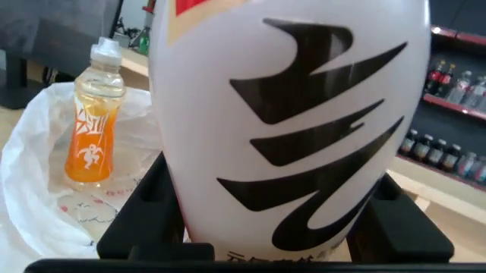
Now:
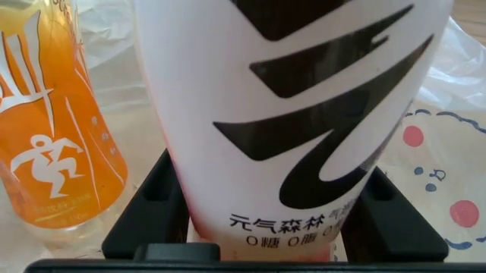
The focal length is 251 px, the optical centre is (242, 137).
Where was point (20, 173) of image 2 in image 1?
[80, 155]
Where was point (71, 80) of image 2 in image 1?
[110, 130]
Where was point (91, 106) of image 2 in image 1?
[111, 139]
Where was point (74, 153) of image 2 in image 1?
[100, 154]
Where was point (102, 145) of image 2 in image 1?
[109, 155]
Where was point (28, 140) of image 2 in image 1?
[89, 145]
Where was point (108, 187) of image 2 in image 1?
[104, 172]
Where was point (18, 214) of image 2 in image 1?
[67, 171]
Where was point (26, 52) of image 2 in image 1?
[103, 120]
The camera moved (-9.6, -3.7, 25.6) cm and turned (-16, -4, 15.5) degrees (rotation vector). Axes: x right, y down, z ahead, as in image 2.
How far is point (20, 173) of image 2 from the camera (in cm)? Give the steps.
Same point in image 1: (80, 155)
Lens distortion: small
With the camera's turn undone = (80, 155) rotated by (16, 4, -15.5) degrees = (105, 125)
Parallax in x = 105 - 20 = 85 px
Pixels from centre = 105 - 242 = -137 px
Depth = (focal length * move right - pixels from centre * move ahead) / parallax = (251 * (-9.6) - (-137) * 25.6) / 85 = (-2409.6 - (-3507.2)) / 85 = 1097.6 / 85 = 12.9 cm
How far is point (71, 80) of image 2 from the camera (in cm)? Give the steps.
Same point in image 1: (110, 130)
Lens distortion: small
With the camera's turn undone = (110, 130) rotated by (16, 4, -15.5) degrees = (122, 94)
Parallax in x = 122 - 71 = 51 px
Pixels from centre = 122 - 242 = -120 px
Depth = (focal length * move right - pixels from centre * move ahead) / parallax = (251 * (-9.6) - (-120) * 25.6) / 51 = (-2409.6 - (-3072)) / 51 = 662.4 / 51 = 13.0 cm
